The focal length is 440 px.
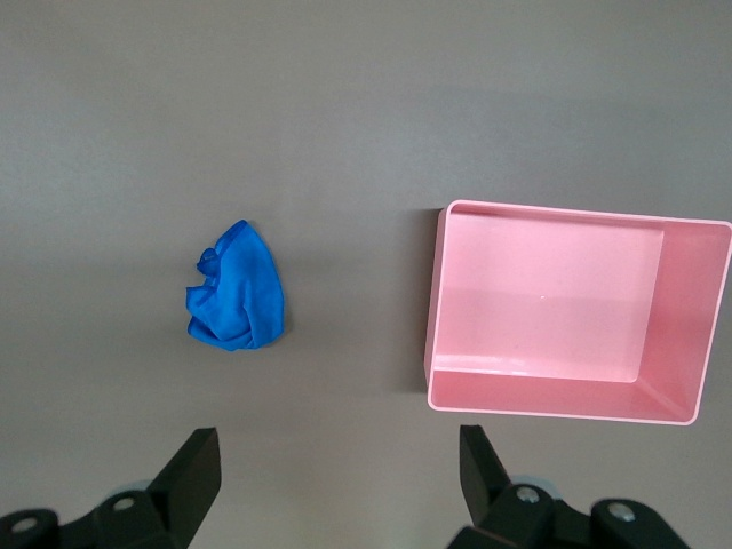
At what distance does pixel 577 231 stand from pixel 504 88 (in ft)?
0.676

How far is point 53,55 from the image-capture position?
53.7cm

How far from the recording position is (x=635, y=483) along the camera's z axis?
64.4cm

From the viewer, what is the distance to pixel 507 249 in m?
0.581

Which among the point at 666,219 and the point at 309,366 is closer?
the point at 666,219

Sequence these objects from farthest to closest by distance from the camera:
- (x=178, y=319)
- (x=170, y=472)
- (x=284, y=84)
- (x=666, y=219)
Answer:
(x=178, y=319), (x=284, y=84), (x=666, y=219), (x=170, y=472)

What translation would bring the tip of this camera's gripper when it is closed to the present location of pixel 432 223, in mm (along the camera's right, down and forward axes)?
(94, -128, 414)

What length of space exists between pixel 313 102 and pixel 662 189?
0.465m

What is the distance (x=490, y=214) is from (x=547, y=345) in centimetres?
19.9

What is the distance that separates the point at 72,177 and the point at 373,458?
1.806ft

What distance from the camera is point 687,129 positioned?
0.562 metres

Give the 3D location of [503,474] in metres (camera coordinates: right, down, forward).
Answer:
(0.037, 0.053, 0.119)

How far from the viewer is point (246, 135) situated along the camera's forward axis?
21.90 inches

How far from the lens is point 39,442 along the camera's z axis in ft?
2.034

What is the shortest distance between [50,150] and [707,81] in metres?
0.834

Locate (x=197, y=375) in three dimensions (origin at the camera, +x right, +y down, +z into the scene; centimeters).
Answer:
(-23.7, 13.7, 60.9)

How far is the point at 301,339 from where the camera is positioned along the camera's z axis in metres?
0.602

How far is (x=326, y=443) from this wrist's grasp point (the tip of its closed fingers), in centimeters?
49.8

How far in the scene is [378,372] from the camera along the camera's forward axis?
61.1 centimetres

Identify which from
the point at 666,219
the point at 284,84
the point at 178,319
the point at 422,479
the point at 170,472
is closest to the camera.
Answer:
the point at 170,472

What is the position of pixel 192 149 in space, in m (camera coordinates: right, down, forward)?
(-0.223, -0.161, 0.558)

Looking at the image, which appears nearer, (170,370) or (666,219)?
(666,219)

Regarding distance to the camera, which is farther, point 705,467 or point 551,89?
point 705,467

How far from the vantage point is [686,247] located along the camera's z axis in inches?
21.44

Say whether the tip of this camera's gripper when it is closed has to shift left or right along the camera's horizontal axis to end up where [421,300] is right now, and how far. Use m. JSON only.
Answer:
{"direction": "right", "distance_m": 0.081}

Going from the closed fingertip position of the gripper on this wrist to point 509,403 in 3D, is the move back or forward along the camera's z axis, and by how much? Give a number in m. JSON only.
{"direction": "forward", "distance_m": 0.377}

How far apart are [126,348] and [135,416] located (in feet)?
0.330
